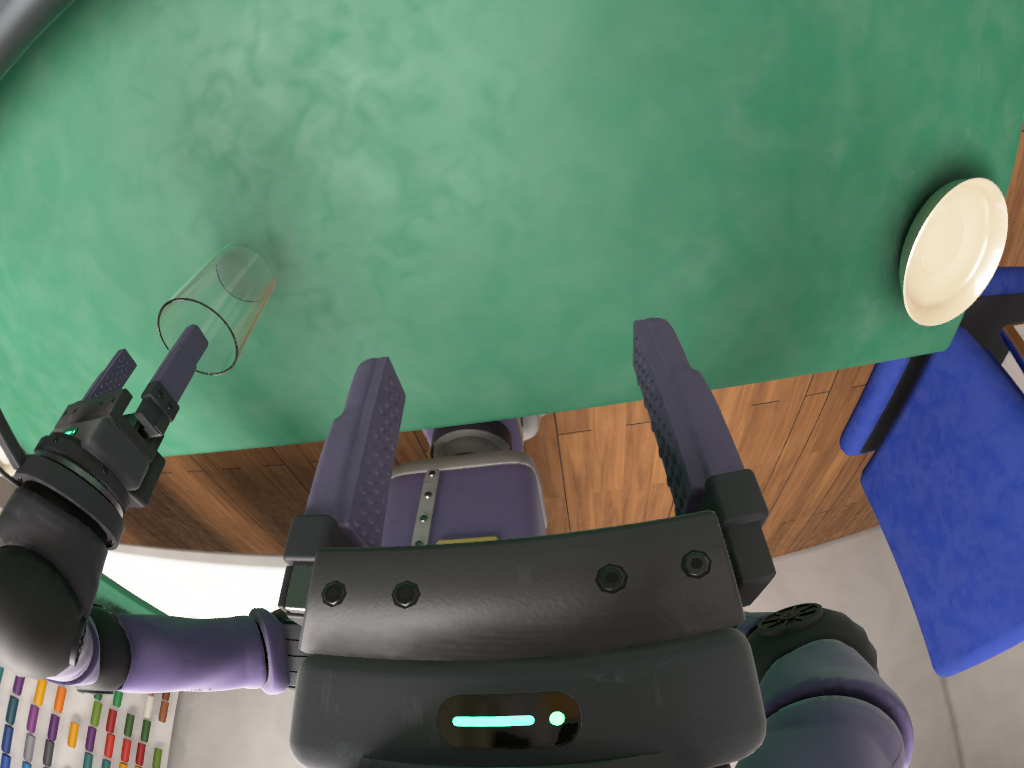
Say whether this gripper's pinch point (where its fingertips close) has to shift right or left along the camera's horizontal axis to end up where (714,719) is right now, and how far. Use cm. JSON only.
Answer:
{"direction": "right", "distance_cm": 2.6}

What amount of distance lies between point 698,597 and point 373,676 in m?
0.048

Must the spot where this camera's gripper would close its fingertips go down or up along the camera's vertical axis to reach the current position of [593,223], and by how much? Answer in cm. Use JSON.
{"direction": "up", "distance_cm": 10.9}

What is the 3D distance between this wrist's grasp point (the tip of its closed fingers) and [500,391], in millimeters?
300

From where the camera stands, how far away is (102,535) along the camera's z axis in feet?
0.501

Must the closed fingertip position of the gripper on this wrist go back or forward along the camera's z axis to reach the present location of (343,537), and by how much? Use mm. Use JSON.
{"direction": "back", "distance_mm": 41}

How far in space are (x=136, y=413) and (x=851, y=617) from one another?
12.177 feet

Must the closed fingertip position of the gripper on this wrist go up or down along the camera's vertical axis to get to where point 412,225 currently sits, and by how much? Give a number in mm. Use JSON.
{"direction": "up", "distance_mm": 107}

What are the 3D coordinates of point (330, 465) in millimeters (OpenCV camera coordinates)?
(-42, 19, 99)

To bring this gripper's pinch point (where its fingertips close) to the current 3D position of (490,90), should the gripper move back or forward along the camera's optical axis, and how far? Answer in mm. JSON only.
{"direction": "forward", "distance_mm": 116}

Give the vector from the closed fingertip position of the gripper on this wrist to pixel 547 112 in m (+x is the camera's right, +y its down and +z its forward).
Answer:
(0.023, -0.167, 0.127)

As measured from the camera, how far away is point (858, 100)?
0.747 feet

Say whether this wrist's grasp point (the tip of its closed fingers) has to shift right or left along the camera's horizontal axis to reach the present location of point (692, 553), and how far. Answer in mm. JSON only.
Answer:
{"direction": "right", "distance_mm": 27}

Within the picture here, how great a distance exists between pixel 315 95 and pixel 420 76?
0.234ft

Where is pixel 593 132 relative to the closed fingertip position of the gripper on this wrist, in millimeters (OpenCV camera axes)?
(53, -159, 136)

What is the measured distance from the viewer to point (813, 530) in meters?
2.544

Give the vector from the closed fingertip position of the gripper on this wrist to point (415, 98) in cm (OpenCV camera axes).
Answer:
(-6.2, -17.4, 11.7)

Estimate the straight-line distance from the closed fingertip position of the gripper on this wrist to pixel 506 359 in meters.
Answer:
0.272

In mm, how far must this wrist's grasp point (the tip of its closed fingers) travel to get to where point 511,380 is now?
290

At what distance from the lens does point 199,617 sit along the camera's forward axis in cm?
118.7
